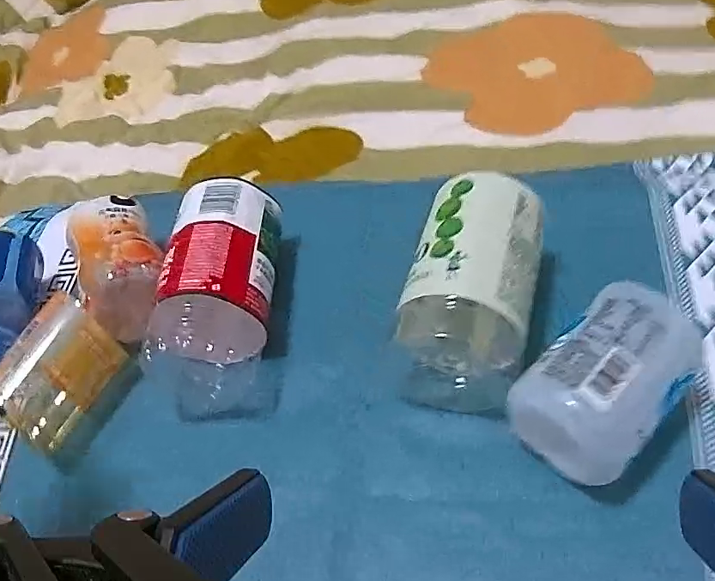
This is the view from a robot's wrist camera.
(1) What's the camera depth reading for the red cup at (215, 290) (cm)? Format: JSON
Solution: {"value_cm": 30.7}
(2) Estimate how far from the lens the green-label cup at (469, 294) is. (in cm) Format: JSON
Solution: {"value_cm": 26.6}
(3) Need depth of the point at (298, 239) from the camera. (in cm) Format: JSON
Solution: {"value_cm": 39.5}
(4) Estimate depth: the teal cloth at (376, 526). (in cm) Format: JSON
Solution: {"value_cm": 27.4}
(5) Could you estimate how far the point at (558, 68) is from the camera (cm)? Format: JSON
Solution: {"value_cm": 74.7}
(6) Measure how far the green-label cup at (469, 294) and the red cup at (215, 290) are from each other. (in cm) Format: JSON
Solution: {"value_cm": 12.3}
